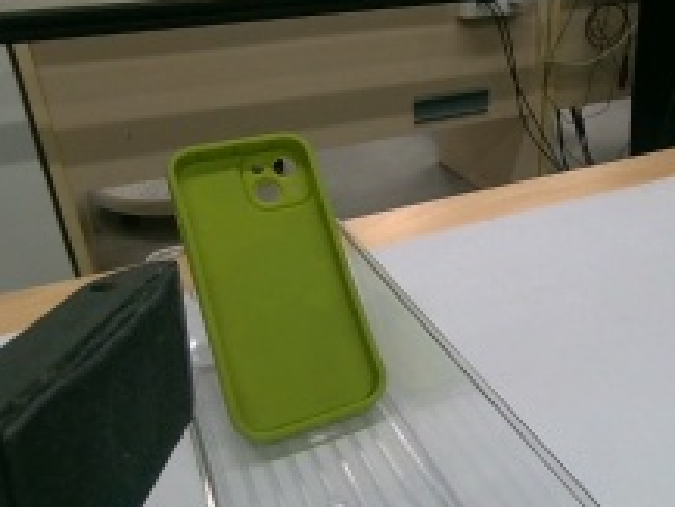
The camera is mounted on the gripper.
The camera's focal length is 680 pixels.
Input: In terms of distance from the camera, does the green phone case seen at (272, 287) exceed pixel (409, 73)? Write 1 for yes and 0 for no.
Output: 0
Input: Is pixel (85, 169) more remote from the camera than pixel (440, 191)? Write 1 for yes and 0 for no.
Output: 0
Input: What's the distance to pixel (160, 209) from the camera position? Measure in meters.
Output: 1.95 meters
